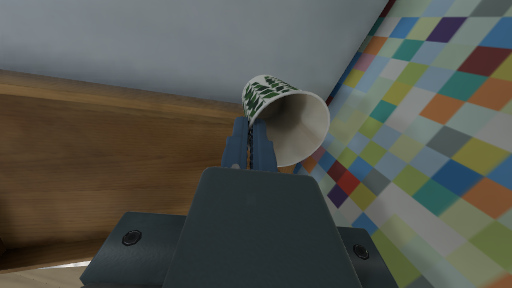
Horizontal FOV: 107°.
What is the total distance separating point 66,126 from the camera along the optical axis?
0.813 feet

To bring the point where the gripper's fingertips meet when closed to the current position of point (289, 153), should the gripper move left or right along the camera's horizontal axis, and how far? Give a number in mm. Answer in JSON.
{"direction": "right", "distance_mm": 40}

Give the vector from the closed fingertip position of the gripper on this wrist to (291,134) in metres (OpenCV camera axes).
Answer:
(0.045, 0.005, 0.043)

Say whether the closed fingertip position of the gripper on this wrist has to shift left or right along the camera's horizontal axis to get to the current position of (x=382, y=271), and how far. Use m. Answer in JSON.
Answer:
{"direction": "right", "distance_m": 0.042}

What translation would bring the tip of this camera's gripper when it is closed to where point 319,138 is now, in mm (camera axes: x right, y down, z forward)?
(66, 10, 14)

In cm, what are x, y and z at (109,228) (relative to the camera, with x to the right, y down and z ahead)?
(-27.4, 15.8, 35.7)

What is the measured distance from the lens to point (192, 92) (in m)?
0.28

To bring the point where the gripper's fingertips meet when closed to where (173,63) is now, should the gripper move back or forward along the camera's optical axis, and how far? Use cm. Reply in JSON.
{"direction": "forward", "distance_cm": 8.8}

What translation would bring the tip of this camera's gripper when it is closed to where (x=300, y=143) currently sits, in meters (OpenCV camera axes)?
(0.052, 0.015, 0.030)

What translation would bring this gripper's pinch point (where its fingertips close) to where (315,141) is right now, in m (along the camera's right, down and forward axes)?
(0.064, 0.013, 0.018)

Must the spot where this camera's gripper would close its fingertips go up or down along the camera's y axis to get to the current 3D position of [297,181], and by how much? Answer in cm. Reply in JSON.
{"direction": "down", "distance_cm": 2.5}

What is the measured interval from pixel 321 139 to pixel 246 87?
0.10 m

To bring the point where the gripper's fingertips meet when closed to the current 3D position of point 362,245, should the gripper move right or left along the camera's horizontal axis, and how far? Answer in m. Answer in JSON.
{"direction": "right", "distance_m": 0.040}

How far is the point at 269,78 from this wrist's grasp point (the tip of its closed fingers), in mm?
63

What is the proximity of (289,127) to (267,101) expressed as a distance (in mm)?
82

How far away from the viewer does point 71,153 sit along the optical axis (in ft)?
0.88

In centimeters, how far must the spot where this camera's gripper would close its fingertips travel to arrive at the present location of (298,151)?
6.0

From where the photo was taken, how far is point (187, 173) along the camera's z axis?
0.35 m

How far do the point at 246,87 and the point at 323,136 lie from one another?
9.9 cm

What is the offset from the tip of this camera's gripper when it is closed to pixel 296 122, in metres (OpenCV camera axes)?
(0.051, -0.008, 0.045)
